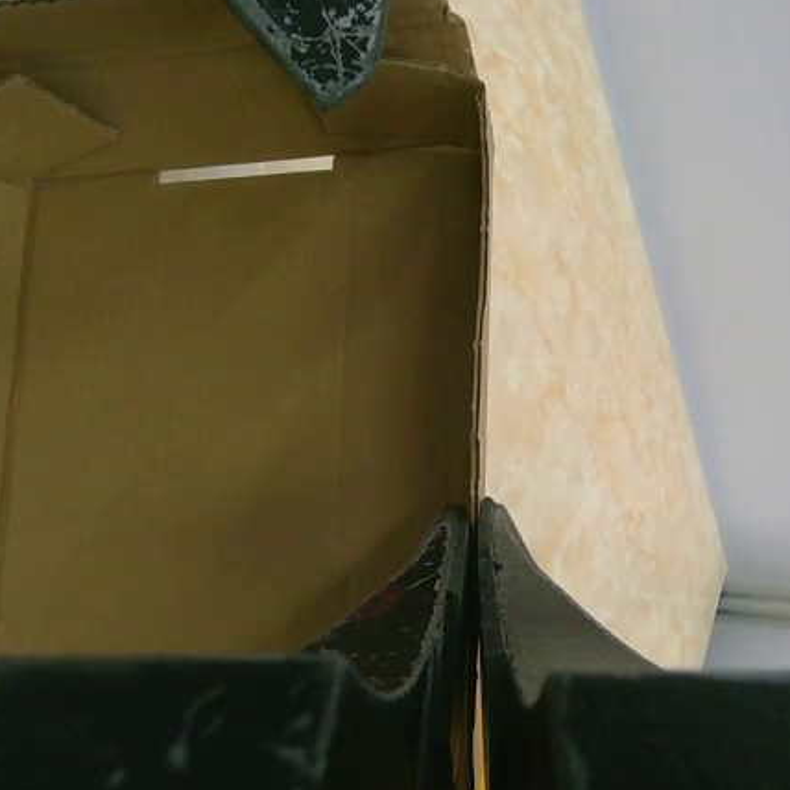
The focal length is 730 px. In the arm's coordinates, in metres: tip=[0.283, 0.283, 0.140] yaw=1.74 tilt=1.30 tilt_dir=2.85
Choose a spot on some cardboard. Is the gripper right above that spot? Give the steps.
Cardboard: pixel (191, 412)
Where the gripper would land: (372, 519)
Error right in the image: about -0.018 m
Error up in the image: about 0.025 m
Image right, in the arm's axes = (cos(yaw), sin(yaw)) = (cos(1.74), sin(1.74)) = (-0.168, 0.986)
Image up, in the arm's axes = (-sin(yaw), cos(yaw)) = (-0.986, -0.168)
Move = error right * image right + error up * image up = -0.018 * (-0.168, 0.986) + 0.025 * (-0.986, -0.168) = (-0.022, -0.022) m
Goal = tip + move = (0.283, 0.283) + (-0.022, -0.022) = (0.261, 0.261) m
Distance to move = sqrt((-0.022)^2 + (-0.022)^2) = 0.031 m
Lined up (within 0.02 m)? 0.031 >= 0.02, so no
